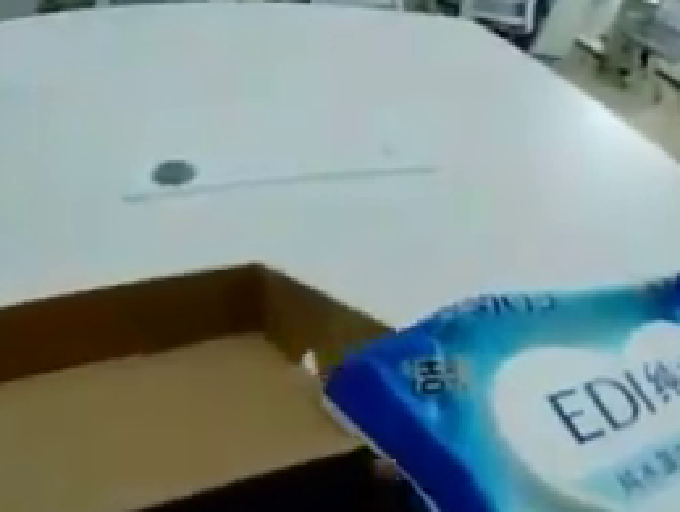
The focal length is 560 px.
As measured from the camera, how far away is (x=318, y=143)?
550 millimetres

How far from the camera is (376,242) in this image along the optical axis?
43.6 centimetres

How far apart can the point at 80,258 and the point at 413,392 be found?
324 mm

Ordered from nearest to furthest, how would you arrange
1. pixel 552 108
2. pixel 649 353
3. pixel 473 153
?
pixel 649 353
pixel 473 153
pixel 552 108

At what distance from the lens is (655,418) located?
13.8 centimetres

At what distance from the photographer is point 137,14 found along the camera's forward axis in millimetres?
823

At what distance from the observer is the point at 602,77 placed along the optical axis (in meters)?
3.60

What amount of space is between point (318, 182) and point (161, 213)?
144 millimetres

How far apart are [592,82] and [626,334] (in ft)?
12.52

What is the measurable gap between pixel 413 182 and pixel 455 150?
0.10m

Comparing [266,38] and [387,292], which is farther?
[266,38]

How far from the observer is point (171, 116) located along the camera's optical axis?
0.56 m

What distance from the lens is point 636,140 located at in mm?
743

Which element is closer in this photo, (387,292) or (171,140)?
(387,292)

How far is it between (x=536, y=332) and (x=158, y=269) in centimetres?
29.3

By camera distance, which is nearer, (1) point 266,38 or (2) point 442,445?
(2) point 442,445

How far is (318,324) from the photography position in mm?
259

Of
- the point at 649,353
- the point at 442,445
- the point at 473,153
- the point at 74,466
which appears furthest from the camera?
the point at 473,153

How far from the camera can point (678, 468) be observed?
12.7 cm

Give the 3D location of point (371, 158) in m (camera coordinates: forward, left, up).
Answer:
(0.542, -0.029, 0.095)

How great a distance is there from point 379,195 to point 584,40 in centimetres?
422.5

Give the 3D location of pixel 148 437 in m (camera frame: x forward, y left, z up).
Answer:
(0.210, 0.082, -0.070)

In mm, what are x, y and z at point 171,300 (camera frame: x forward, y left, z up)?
(304, 96, -23)
